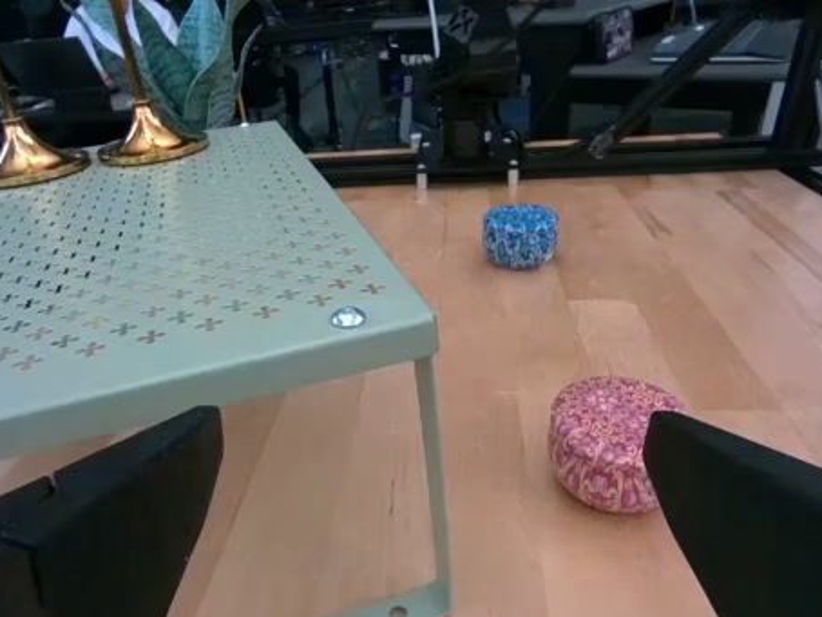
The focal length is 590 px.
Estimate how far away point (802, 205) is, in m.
0.590
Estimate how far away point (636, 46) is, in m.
1.145
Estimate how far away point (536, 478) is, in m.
0.296
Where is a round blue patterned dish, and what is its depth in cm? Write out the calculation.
Position in the image: (522, 223)
Edges: (484, 237), (556, 237)
Size in the image = 556 - 484 = 72 px
True size ≈ 5.9 cm
Distance = focal length * true size / size in the image = 590 * 5.9 / 72 = 48.3 cm
